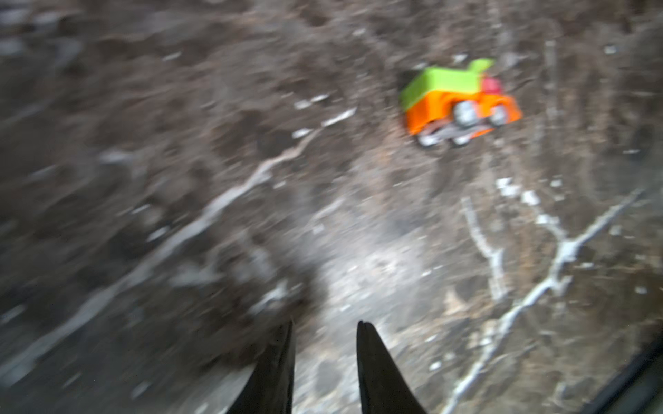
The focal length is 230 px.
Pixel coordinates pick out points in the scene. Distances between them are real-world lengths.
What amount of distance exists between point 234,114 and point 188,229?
0.174 ft

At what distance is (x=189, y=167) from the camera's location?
0.103 metres

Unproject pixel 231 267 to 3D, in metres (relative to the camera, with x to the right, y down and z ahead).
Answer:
(-0.044, 0.029, 0.108)

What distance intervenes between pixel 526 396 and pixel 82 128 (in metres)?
0.290

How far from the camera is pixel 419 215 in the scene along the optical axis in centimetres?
13.6

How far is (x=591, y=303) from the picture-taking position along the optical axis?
178 mm

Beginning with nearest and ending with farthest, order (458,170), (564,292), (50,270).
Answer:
(50,270) → (458,170) → (564,292)

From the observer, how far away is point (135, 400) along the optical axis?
0.322 feet

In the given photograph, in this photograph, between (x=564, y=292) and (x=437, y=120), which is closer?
(x=437, y=120)

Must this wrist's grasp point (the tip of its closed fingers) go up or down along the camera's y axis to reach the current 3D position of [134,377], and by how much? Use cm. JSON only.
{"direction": "down", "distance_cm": 2.0}

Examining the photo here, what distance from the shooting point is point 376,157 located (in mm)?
128

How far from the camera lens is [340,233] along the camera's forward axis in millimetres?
123

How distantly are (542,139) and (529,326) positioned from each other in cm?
12.3

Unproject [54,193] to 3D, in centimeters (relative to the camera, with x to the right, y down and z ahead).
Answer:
(-10.6, -0.3, 9.0)

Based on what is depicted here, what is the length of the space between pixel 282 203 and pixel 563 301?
21.3cm

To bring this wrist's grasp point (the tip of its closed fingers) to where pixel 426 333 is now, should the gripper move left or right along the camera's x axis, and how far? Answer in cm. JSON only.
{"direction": "right", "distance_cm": 5.9}

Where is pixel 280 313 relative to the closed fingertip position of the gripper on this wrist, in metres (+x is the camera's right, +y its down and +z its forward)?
(-0.022, 0.001, 0.019)

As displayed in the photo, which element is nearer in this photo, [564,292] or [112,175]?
[112,175]

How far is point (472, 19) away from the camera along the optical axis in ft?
0.477

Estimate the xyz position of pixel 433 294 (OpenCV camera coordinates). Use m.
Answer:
(0.064, 0.052, 0.139)

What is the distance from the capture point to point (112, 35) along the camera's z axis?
0.095 meters

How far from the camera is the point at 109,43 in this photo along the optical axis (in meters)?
0.095

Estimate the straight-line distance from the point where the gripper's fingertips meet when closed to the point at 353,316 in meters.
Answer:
0.034

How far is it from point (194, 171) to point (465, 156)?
15.2 cm

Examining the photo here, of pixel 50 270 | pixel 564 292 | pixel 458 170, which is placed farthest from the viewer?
pixel 564 292

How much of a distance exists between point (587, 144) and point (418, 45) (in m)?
0.158

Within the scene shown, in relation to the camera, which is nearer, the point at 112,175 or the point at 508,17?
the point at 112,175
